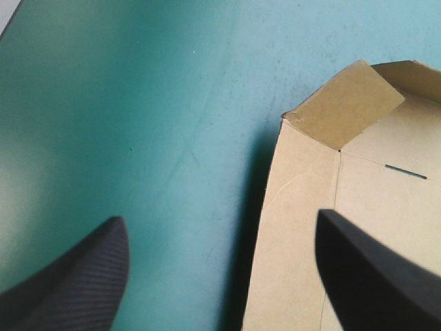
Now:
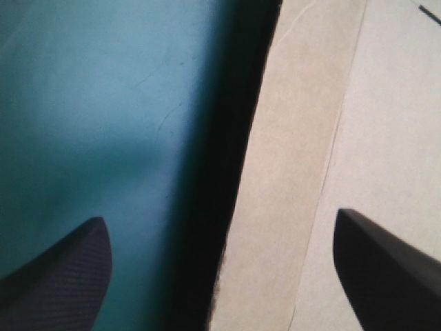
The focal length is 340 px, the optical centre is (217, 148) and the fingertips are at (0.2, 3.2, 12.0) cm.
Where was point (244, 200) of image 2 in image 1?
[252, 298]
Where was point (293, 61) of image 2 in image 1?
[280, 214]
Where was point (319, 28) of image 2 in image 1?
[297, 193]
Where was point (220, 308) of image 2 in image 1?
out of view
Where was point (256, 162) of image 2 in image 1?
[260, 274]
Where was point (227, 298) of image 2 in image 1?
out of view
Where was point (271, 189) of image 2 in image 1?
[274, 293]
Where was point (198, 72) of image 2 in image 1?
[228, 223]
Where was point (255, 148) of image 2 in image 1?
[258, 266]
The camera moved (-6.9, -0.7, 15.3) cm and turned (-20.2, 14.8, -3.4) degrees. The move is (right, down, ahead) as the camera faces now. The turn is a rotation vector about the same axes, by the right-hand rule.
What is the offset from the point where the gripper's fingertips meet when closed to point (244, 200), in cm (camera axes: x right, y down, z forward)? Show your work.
Same point in image 1: (252, 298)
Lens distortion: small
Corrected for the turn = (252, 298) rotated by (20.2, -14.8, 3.4) degrees = (159, 169)
Disparity in x = 159 - 244 = -85 px
Pixels from centre = 159 - 217 = -58 px
Depth = (focal length × move right - pixels from centre × move ahead) / disparity = (340 × (-6.9) - (-58) × 15.3) / (-85) = (-2346 - (-887.4)) / (-85) = -1458.6 / (-85) = 17.2 cm
Right of the camera = (x - centre x) × depth / focal length = (244 - 217) × 17.2 / 340 = 1.4 cm
Down from the camera = (y - centre y) × depth / focal length = (200 - 148) × 17.2 / 340 = 2.6 cm
Offset = (right, down, depth) - fingertips = (1.4, 2.6, 17.2) - (0.2, 3.2, 12.0) = (1.2, -0.6, 5.2) cm
Between the fingers? no
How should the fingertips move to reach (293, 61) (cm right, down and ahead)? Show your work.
Same point in image 1: (280, 214)
Lens distortion: small
Corrected for the turn = (280, 214) rotated by (20.2, -14.8, 3.4) degrees = (190, 93)
Disparity in x = 190 - 293 = -103 px
Pixels from centre = 190 - 217 = -27 px
Depth = (focal length × move right - pixels from centre × move ahead) / disparity = (340 × (-6.9) - (-27) × 15.3) / (-103) = (-2346 - (-413.1)) / (-103) = -1932.9 / (-103) = 18.8 cm
Right of the camera = (x - centre x) × depth / focal length = (293 - 217) × 18.8 / 340 = 4.2 cm
Down from the camera = (y - centre y) × depth / focal length = (61 - 148) × 18.8 / 340 = -4.8 cm
Offset = (right, down, depth) - fingertips = (4.2, -4.8, 18.8) - (0.2, 3.2, 12.0) = (4.0, -8.0, 6.8) cm
Between the fingers? no
